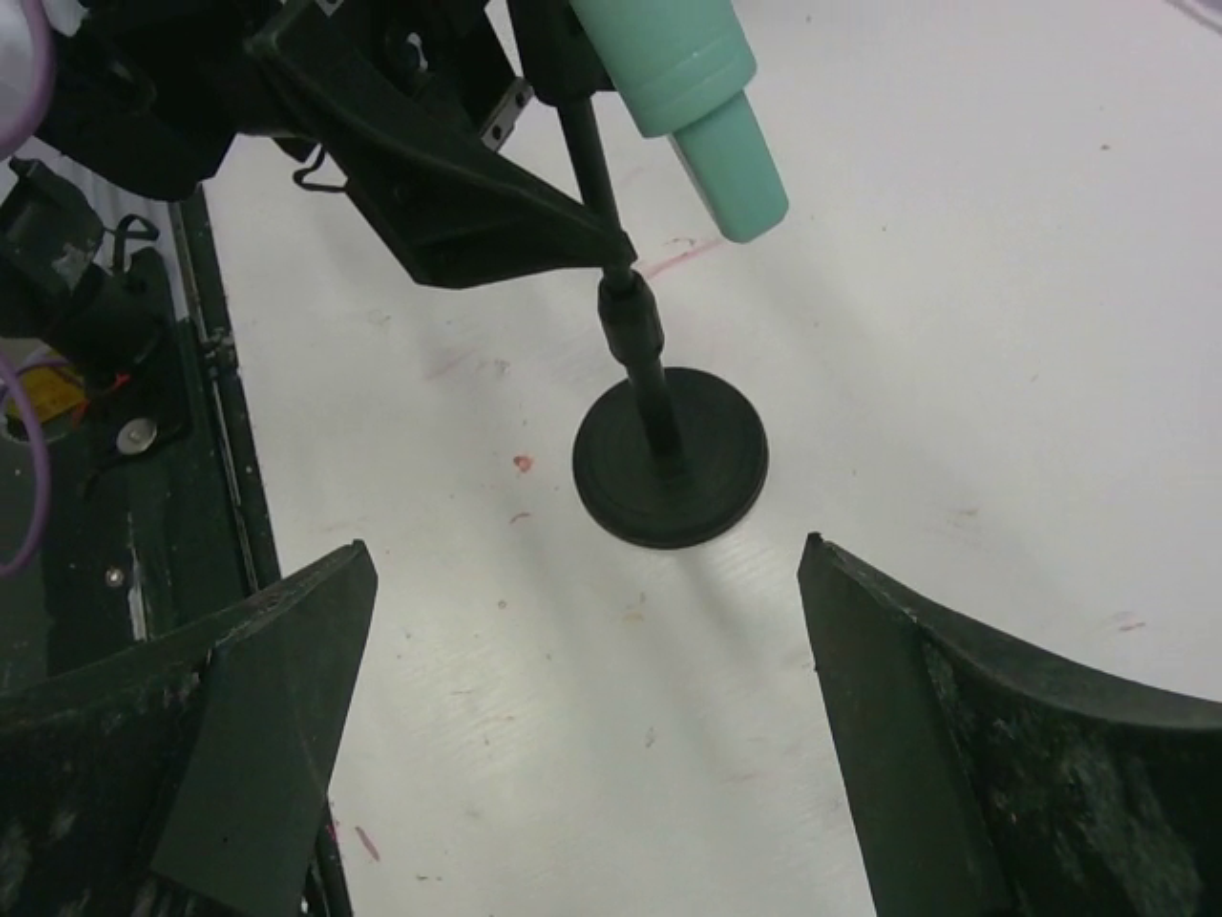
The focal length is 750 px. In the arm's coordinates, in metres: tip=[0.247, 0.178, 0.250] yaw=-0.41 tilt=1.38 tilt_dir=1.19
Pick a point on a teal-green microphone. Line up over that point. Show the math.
Teal-green microphone: pixel (676, 56)
Where the gripper would land: (692, 745)
Offset right in the picture ≈ 0.027 m (measured parallel to the ground, though from here the point appears left of the landing spot)
Offset up in the picture ≈ 0.106 m
Picture right, in the arm's axes = (cos(yaw), sin(yaw)) = (cos(-0.41), sin(-0.41)) = (0.917, -0.399)
Picture up, in the arm's axes = (-sin(yaw), cos(yaw)) = (0.399, 0.917)
Move = offset right · picture right + offset up · picture up = 0.027 · (0.917, -0.399) + 0.106 · (0.399, 0.917) = (0.067, 0.086) m
Target = tip + move = (0.247, 0.178) + (0.067, 0.086) = (0.314, 0.264) m
Distance to move = √(0.067² + 0.086²) = 0.109 m
Lined up to begin with (within 0.02 m)? 0.109 ≥ 0.02, so no
